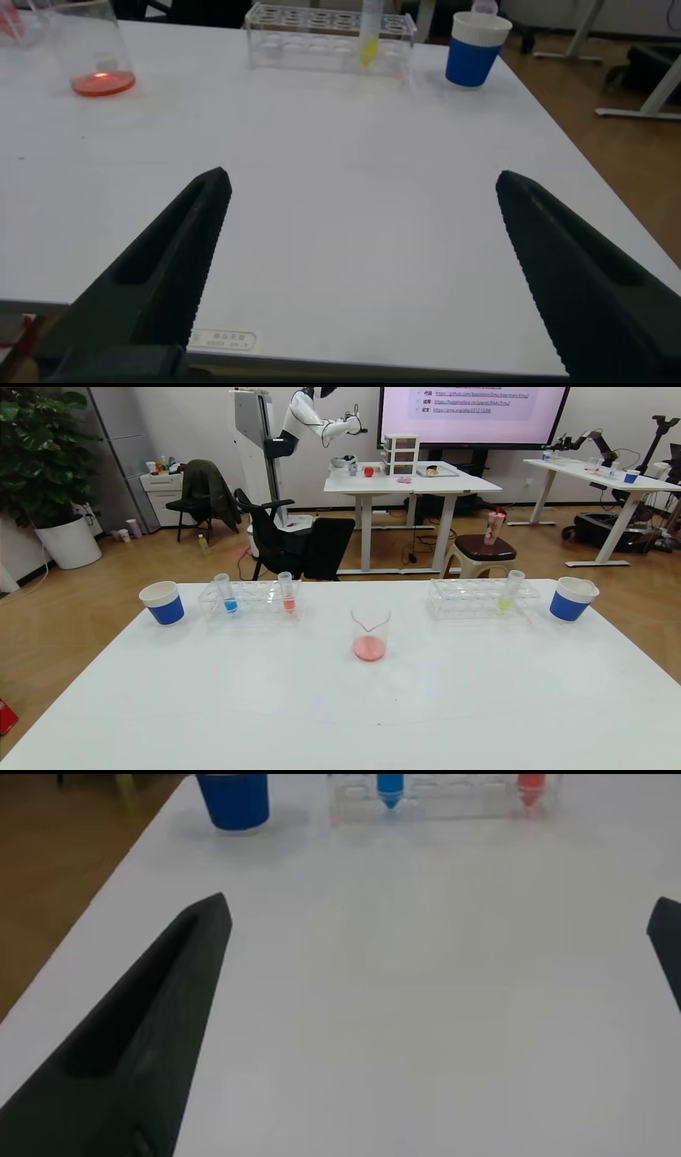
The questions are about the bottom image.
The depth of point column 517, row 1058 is 31 cm.
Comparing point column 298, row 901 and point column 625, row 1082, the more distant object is point column 298, row 901.
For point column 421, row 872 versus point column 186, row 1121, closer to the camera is point column 186, row 1121.
